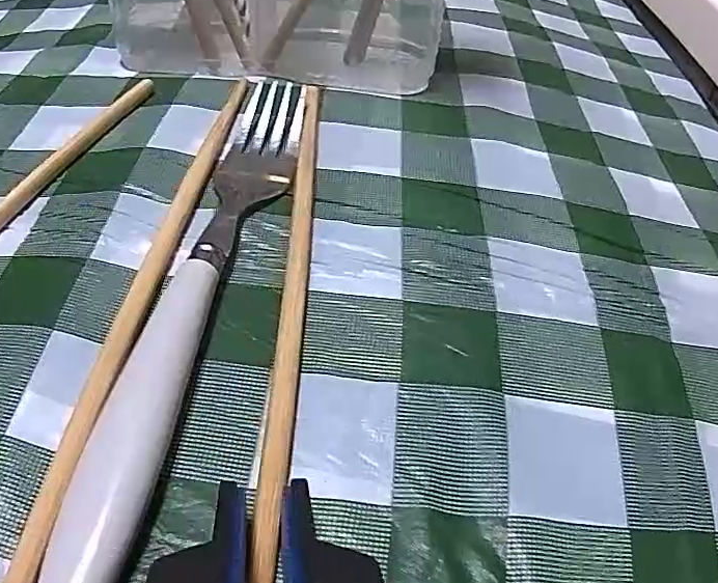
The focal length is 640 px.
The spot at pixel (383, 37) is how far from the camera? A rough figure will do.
25cm
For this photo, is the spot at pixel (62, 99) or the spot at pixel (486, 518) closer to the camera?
the spot at pixel (486, 518)
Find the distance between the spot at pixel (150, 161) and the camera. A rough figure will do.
21cm
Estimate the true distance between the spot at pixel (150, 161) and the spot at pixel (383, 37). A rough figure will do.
11cm
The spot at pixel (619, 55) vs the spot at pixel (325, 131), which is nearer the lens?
the spot at pixel (325, 131)
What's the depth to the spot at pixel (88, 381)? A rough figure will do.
14cm
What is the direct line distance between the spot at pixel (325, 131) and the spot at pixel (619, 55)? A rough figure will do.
22cm
